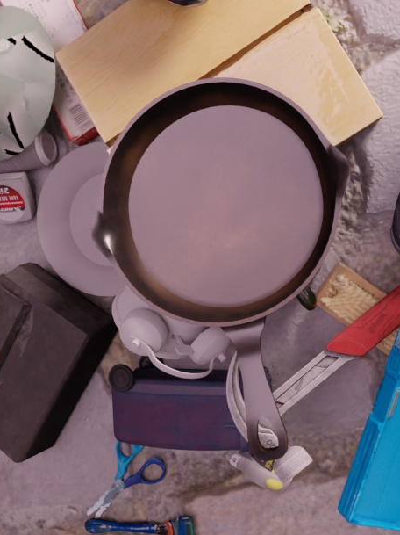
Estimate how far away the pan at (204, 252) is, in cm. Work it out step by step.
Endpoints: (279, 93), (226, 433)
Real size ≈ 32.5 cm
Size in pixels = √((279 - 226)² + (433 - 93)²) = 344 px
Focal length ≈ 800 px
Depth = focal length · real size / size in pixels = 800 · 32.5 / 344 = 75.6 cm
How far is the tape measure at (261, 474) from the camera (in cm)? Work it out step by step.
Endpoints: (229, 458), (283, 488)
Real size ≈ 6.6 cm
Size in pixels = √((283 - 229)² + (488 - 458)²) = 62 px
Depth = focal length · real size / size in pixels = 800 · 6.6 / 62 = 85.2 cm
